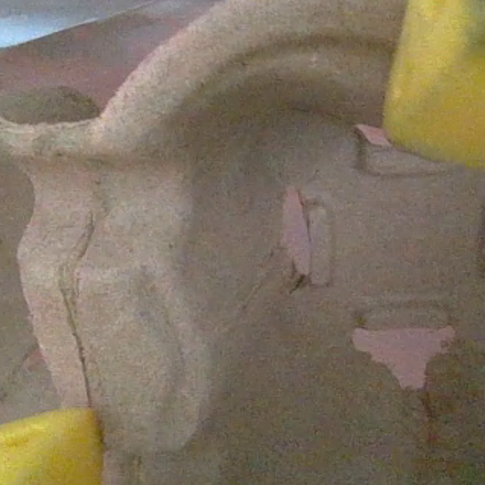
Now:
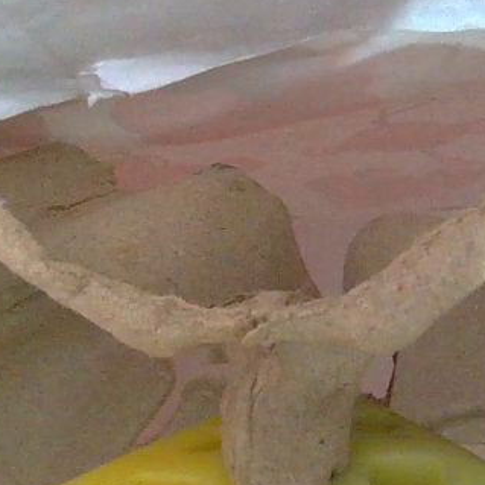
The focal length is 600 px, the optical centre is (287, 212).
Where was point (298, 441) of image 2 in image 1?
moved
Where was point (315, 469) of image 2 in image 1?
moved
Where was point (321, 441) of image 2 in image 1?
moved
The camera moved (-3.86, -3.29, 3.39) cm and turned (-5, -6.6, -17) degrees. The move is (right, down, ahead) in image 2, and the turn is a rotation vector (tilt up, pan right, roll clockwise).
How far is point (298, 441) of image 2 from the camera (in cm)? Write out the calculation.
Same point in image 1: it moved, so can't triangulate
Estimated depth ≈ 6.4 cm
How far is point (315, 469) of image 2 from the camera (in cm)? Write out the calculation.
Same point in image 1: it moved, so can't triangulate
Estimated depth ≈ 6.4 cm
